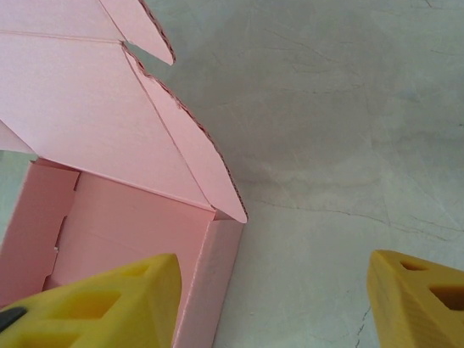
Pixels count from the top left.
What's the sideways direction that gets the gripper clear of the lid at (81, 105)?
Right.
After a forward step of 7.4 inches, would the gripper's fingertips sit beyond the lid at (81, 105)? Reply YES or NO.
YES.
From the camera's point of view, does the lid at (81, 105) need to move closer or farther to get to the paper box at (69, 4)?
Closer.
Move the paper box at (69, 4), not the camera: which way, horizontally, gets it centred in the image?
Right.
